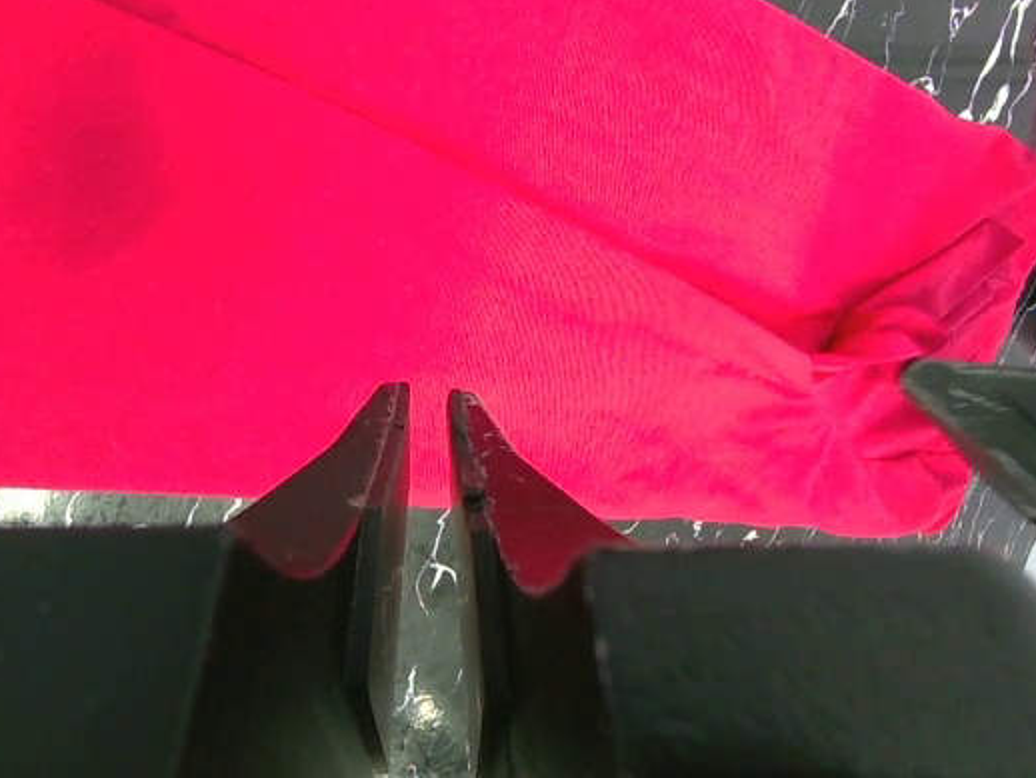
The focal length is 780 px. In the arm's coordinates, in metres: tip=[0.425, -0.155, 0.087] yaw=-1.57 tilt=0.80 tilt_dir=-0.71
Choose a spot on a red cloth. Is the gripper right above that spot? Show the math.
Red cloth: pixel (397, 119)
Spot straight below the gripper: (284, 315)
Error right in the picture: about 0.034 m
Error up in the picture: about 0.049 m
Picture right, in the arm's axes = (cos(yaw), sin(yaw)) = (cos(-1.57), sin(-1.57)) = (0.001, -1.000)
Picture up, in the arm's axes = (-sin(yaw), cos(yaw)) = (1.000, 0.001)
Move = error right * picture right + error up * picture up = 0.034 * (0.001, -1.000) + 0.049 * (1.000, 0.001) = (0.049, -0.034) m
Target = tip + move = (0.425, -0.155) + (0.049, -0.034) = (0.474, -0.189) m
Length of the move = sqrt(0.049^2 + (-0.034)^2) = 0.060 m
Lined up (within 0.02 m)? 0.060 >= 0.02, so no
